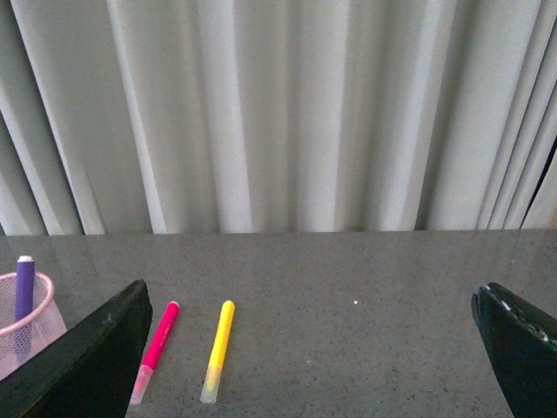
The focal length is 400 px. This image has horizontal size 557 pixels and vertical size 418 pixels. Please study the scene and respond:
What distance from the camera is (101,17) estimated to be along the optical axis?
525 millimetres

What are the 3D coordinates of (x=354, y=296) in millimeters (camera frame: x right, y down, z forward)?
(100, 115, 525)

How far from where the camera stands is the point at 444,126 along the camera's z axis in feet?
1.986

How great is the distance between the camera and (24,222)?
2.138 feet

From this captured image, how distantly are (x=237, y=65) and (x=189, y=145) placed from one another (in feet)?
0.554

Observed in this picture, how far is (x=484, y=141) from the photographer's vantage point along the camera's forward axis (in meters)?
0.570

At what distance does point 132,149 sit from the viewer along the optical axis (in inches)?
24.97

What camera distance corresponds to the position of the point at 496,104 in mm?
536

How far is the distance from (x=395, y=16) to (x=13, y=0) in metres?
0.484

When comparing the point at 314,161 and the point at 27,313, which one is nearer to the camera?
the point at 27,313

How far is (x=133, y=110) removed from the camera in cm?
55.0

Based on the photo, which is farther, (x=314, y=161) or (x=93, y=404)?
(x=314, y=161)

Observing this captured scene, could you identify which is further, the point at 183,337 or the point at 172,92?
the point at 172,92

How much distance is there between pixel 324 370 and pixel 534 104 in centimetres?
45.3

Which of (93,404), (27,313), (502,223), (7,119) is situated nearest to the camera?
(93,404)

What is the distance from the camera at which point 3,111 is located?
21.09 inches

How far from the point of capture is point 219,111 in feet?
1.905

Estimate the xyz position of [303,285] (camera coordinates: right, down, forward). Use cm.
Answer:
(3.5, 10.5, 54.8)

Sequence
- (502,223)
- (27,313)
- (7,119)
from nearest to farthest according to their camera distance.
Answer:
(27,313)
(7,119)
(502,223)

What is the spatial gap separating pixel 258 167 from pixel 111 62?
261 mm

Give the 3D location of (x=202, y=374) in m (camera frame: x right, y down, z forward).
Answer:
(-0.081, 0.176, 0.419)

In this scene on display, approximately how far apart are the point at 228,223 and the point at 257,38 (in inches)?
12.05

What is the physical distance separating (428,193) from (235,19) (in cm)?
41.5
